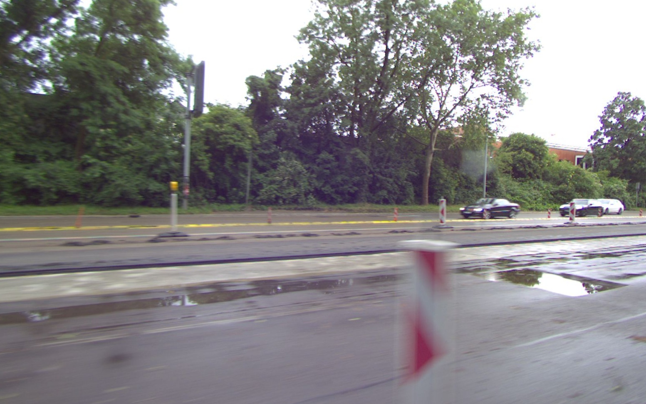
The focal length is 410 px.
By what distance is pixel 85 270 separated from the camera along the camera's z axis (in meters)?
7.20

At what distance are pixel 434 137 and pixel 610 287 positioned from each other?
114 ft

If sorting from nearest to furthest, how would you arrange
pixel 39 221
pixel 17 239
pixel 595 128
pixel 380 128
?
pixel 17 239, pixel 39 221, pixel 380 128, pixel 595 128

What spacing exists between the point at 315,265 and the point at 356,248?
2235 millimetres

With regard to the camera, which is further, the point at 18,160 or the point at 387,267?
the point at 18,160

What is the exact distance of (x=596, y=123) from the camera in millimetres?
57143

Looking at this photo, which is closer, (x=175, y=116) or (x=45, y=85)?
(x=175, y=116)

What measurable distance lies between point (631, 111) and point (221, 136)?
185ft

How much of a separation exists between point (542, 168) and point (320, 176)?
31820 millimetres

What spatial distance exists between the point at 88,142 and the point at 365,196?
59.8 ft

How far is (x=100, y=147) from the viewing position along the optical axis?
21861 millimetres

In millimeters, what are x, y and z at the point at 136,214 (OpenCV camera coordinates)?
(-9027, 559, 19687)

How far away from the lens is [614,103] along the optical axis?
55.0 metres

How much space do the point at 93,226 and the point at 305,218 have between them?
9352 mm

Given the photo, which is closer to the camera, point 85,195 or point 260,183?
point 85,195

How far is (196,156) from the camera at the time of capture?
78.7 feet

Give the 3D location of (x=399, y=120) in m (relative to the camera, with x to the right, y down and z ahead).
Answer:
(7.15, -7.34, 38.20)

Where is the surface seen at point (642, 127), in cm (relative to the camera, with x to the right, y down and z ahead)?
(4226, -945, 5450)

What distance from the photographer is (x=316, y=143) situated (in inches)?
1280

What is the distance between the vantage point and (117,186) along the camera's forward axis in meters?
20.4

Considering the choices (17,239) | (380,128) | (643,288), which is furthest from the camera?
(380,128)

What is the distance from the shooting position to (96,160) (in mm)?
20635

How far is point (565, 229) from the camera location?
57.2 ft
